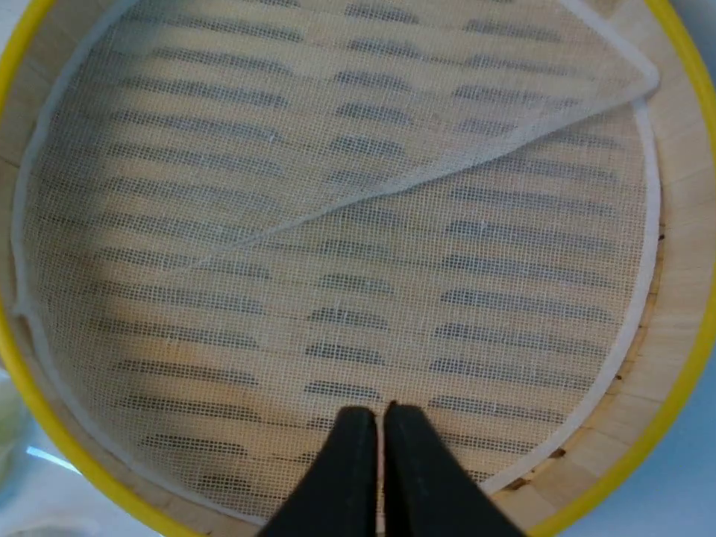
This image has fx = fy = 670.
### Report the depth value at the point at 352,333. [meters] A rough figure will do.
0.27 meters

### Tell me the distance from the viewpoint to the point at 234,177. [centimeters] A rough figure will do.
27 centimeters

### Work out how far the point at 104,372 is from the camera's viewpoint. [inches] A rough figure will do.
10 inches

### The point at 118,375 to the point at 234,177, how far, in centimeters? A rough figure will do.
9 centimeters

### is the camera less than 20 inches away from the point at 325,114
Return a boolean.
true

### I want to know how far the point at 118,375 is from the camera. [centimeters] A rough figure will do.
26 centimeters

